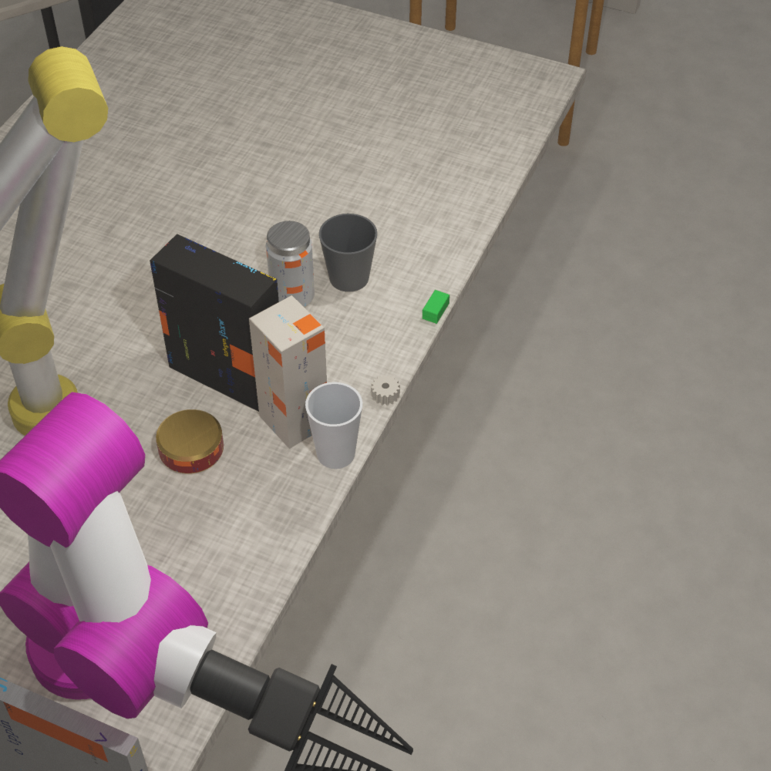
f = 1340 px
Q: How far from the camera would you say the cup at [348, 240] is?
[A] 9.4ft
[B] 6.4ft
A: B
Q: Depth reading at the block at [436, 306]?
[A] 6.2ft
[B] 1.1ft
[C] 2.0ft
[D] 3.5ft
A: A
Q: depth of the can at [190, 441]
[A] 5.7ft
[B] 9.8ft
A: A
Q: depth from camera for the box at [210, 315]
[A] 2.6ft
[B] 5.6ft
[C] 12.1ft
[D] 1.2ft
A: B
Q: What's the as-the-crow-flies distance from the block at [436, 306] to the can at [190, 441]?
[A] 1.3ft
[B] 2.8ft
[C] 0.6ft
[D] 0.3ft
A: A
Q: Of the spot at [72, 607] and the spot at [205, 372], which one is farther from the camera?
[A] the spot at [205, 372]
[B] the spot at [72, 607]
A: A
Q: Which is closer: the spot at [304, 682], the spot at [186, 311]?
[A] the spot at [186, 311]
[B] the spot at [304, 682]
A: B
Q: Between the spot at [209, 291] and the spot at [442, 73], which is at greater depth?
[A] the spot at [209, 291]
[B] the spot at [442, 73]
A: B
